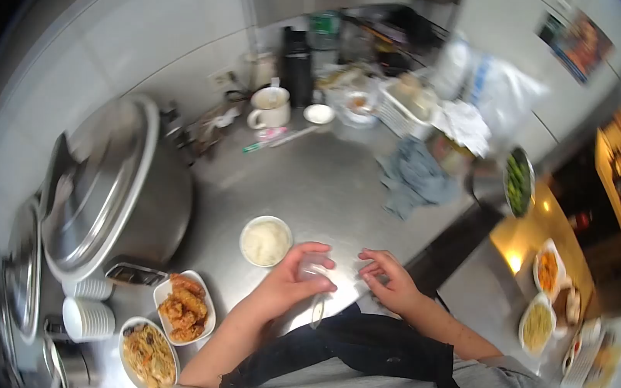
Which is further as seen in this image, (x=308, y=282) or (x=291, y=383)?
(x=308, y=282)

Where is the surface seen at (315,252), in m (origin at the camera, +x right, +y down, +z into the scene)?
(0.007, 0.082, 0.328)

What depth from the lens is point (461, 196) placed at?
539 millimetres

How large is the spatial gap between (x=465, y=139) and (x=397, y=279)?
1.161ft

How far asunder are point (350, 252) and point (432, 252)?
2.676 feet

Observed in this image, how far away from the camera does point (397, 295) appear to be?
34.3 cm

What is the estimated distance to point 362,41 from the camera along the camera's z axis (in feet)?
2.370

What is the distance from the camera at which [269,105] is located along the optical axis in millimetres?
625

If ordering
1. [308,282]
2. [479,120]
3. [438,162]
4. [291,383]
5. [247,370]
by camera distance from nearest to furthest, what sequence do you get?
[291,383] < [247,370] < [308,282] < [479,120] < [438,162]

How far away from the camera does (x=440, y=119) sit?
0.479 meters

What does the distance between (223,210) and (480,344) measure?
0.614m

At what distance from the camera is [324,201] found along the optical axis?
0.556 m

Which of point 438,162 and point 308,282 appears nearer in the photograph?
point 308,282

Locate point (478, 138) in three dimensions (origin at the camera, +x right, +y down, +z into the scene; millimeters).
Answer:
(396, -143, 450)

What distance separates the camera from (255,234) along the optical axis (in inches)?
17.79

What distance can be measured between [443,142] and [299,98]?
41.9cm

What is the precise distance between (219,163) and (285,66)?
316mm

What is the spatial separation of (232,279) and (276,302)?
233 millimetres

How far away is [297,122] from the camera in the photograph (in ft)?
2.123

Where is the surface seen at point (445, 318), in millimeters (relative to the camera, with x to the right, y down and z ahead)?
(228, 209, 313)

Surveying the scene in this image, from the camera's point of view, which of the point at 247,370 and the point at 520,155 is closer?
the point at 247,370

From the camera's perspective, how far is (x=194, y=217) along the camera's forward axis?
542 millimetres

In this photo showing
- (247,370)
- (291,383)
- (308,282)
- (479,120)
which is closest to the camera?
(291,383)
